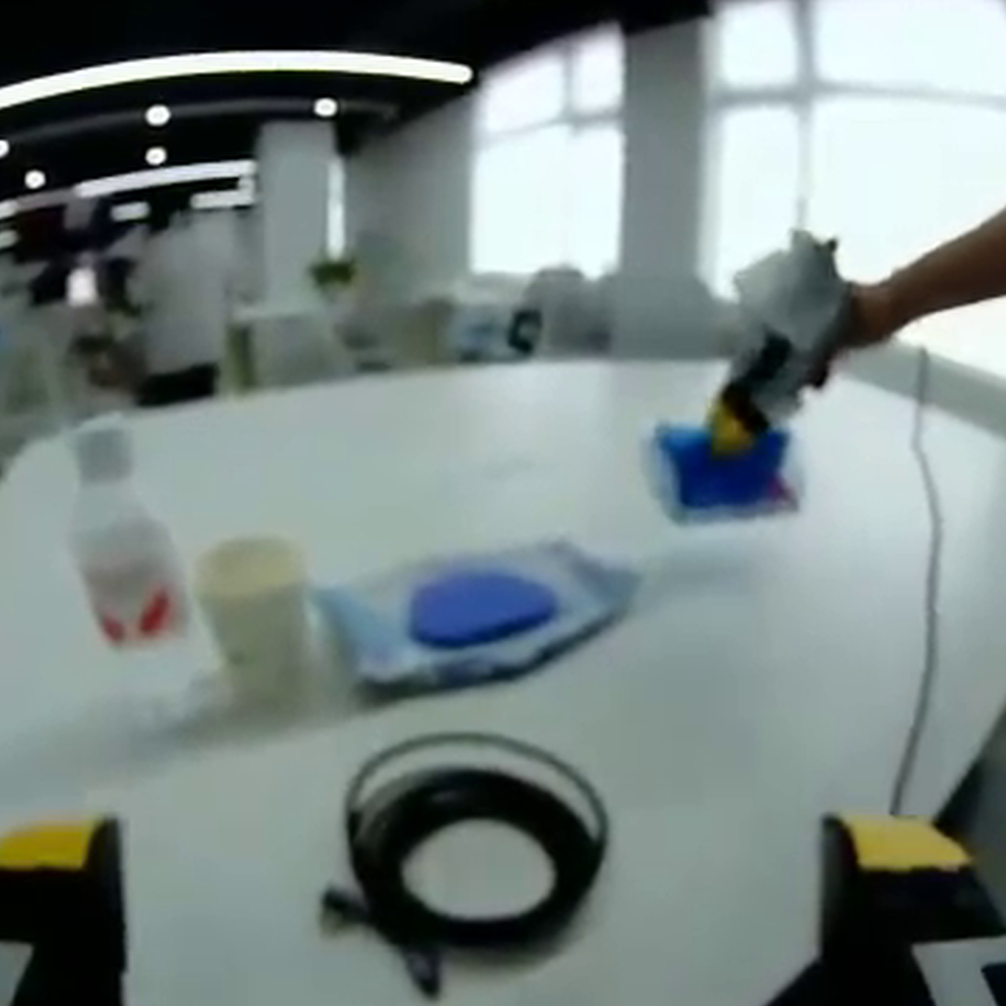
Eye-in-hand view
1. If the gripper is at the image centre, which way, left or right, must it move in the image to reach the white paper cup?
left
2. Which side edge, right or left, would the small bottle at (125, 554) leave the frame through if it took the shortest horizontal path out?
left
